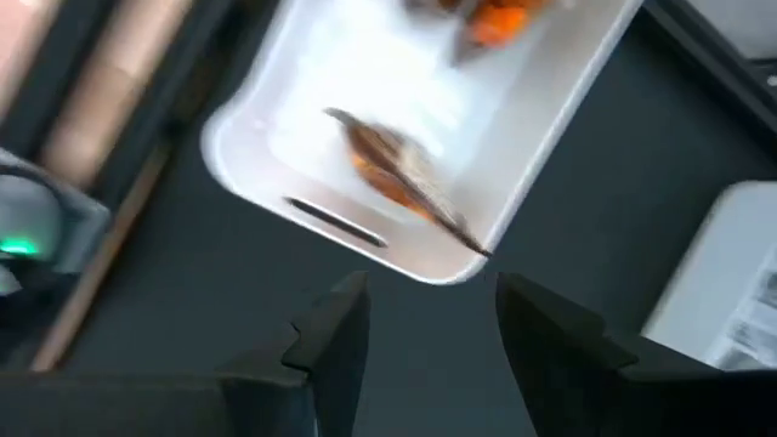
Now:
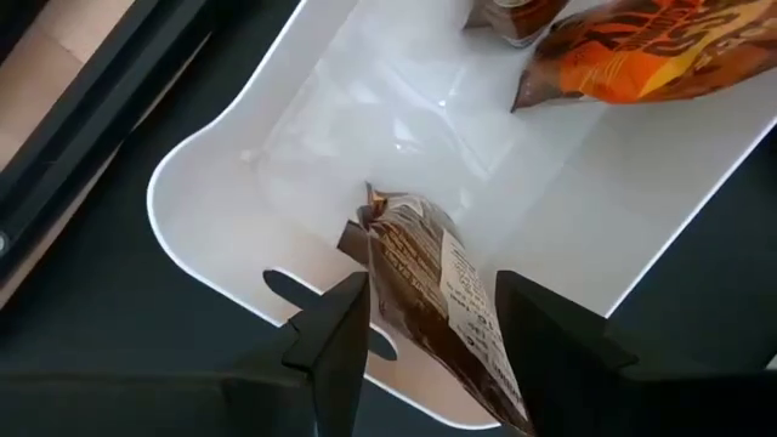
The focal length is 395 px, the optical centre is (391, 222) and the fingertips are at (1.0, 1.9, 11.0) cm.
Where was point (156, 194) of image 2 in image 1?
[204, 150]
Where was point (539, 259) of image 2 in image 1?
[491, 169]
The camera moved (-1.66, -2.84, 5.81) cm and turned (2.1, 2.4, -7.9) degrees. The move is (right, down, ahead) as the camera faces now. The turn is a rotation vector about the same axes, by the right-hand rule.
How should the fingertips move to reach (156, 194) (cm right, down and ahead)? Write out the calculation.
In image 1: (204, 150)
Lens distortion: small
Corrected for the turn = (204, 150) rotated by (-2.1, -2.4, 7.9) degrees = (196, 137)
Disparity in y = 137 − 194 = -57 px
Pixels from centre = 137 − 222 = -85 px
Depth = (focal length × move down − pixels from centre × move ahead) ÷ disparity = (395 × (-2.84) − (-85) × 5.81) ÷ (-57) = (-1121.8 − (-493.85)) ÷ (-57) = -627.95 ÷ (-57) = 11.0 cm
Right of the camera = (x − centre x) × depth ÷ focal length = (156 − 391) × 11.0 ÷ 395 = -6.5 cm
Down from the camera = (y − centre y) × depth ÷ focal length = (194 − 222) × 11.0 ÷ 395 = -0.8 cm
Offset = (right, down, depth) − fingertips = (-6.5, -0.8, 11.0) − (1.0, 1.9, 11.0) = (-7.5, -2.7, 0.0) cm
Would the fingertips close on that exact spot? no
